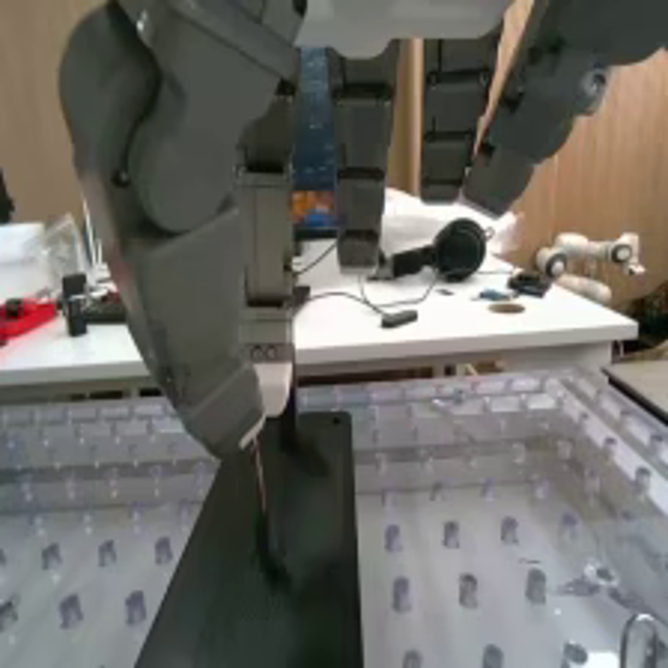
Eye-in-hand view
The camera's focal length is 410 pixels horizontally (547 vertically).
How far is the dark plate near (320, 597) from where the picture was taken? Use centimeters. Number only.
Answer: 13.7
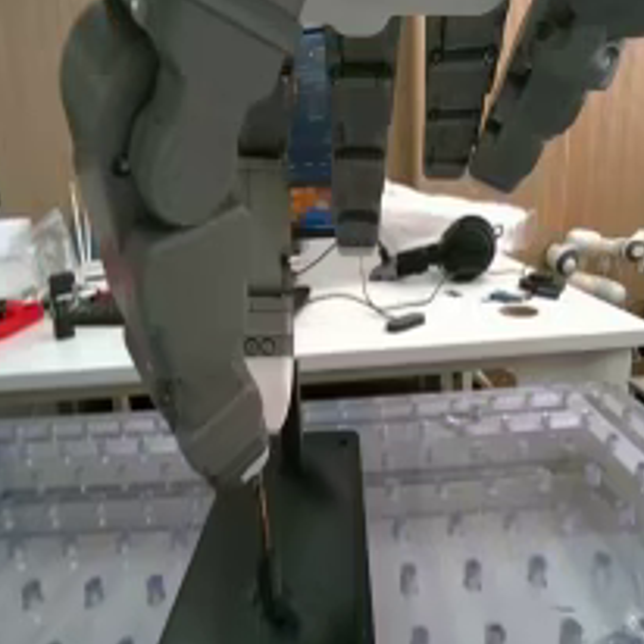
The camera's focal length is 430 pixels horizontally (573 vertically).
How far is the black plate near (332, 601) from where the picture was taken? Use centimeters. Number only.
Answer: 14.4
